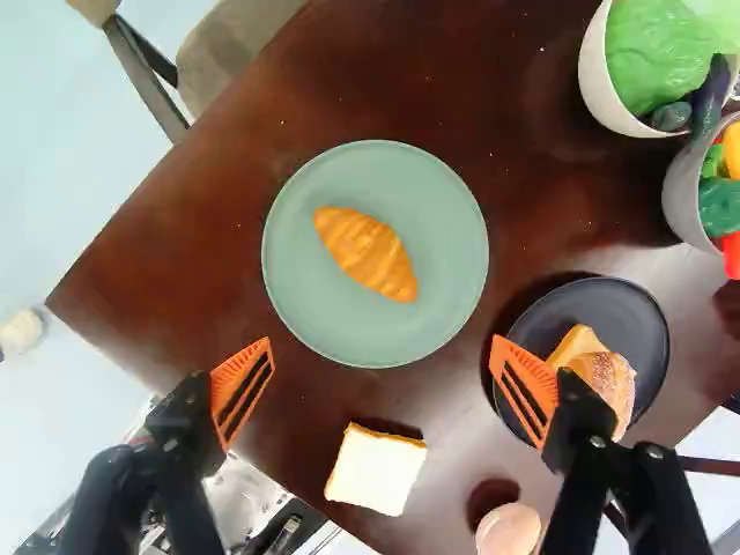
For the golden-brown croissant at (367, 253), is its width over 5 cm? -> yes
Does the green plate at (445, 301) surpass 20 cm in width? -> yes
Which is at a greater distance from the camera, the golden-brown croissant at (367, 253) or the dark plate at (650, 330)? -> the dark plate
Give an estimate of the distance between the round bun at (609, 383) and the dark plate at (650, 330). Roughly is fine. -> about 14 cm
